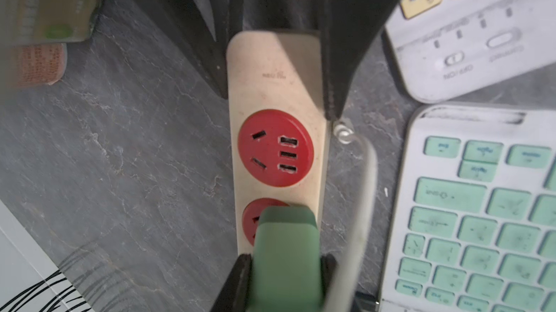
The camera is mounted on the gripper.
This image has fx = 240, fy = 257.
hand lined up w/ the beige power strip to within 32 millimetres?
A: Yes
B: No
B: No
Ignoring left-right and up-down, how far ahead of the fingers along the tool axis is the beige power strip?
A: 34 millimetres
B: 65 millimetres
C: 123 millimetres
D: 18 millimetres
A: 34 millimetres
